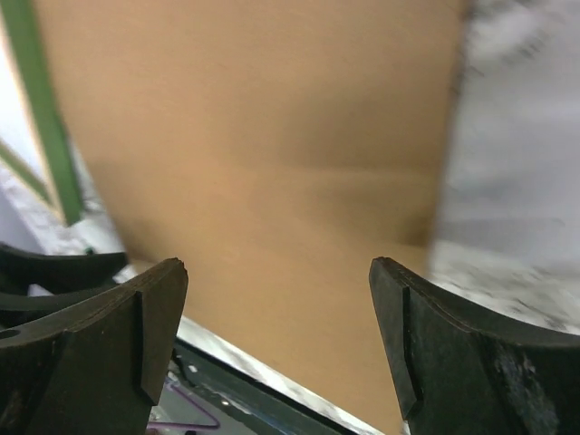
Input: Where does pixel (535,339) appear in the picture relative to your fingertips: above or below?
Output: below
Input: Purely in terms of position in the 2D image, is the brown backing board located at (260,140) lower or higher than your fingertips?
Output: higher
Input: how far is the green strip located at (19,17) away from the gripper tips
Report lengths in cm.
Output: 25.7
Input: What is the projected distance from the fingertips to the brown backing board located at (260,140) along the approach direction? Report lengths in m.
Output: 0.066
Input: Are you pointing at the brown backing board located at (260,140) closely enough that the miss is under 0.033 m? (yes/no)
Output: yes
